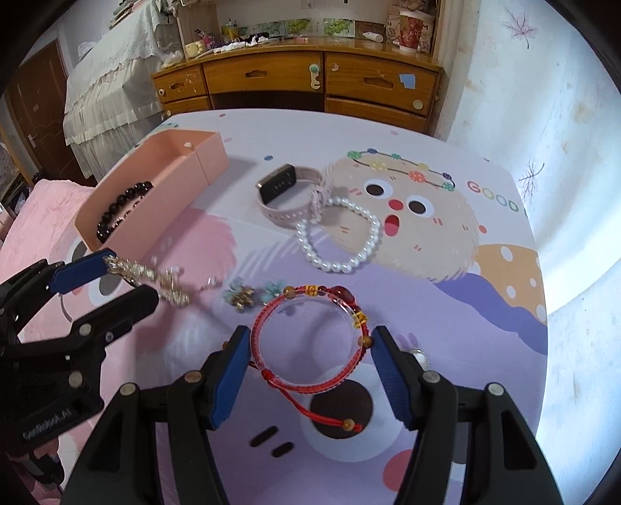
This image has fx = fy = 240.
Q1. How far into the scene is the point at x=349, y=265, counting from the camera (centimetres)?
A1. 17.2 centimetres

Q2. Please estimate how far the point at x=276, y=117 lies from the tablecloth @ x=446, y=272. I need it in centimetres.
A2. 31.7 centimetres

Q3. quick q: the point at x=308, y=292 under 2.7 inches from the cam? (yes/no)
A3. No

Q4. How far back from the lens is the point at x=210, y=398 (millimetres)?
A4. 66 millimetres

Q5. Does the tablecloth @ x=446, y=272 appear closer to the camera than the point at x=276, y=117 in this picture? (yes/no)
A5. Yes

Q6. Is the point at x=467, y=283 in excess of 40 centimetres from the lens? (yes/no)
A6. No

